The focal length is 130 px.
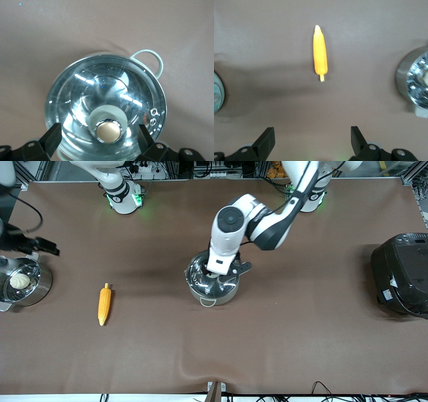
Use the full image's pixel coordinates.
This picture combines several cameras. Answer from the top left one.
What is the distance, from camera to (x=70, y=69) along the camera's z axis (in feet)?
0.770

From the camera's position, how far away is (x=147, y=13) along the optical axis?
13.64 inches

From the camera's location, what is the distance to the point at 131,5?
1.116ft

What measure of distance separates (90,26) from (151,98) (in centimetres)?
24.3

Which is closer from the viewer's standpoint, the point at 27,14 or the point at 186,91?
the point at 27,14

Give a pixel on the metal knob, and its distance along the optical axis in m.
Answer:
[108, 130], 0.204 m

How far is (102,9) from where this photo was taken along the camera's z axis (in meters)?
0.339

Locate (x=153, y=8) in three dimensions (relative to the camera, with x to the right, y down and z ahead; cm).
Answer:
(12.1, -19.6, 34.4)

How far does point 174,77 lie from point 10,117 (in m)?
0.513

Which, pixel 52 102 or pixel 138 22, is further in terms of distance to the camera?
pixel 138 22

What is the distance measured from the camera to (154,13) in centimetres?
34.7

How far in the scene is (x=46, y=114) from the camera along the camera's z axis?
24.9cm

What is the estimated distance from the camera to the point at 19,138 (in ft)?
1.338

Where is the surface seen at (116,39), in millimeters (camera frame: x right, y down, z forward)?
(24, -116, 357)

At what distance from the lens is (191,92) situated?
15.73 inches

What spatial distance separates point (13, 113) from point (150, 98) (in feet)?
1.311

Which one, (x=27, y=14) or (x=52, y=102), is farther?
(x=27, y=14)

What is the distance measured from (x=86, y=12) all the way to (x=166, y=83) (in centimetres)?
30.4
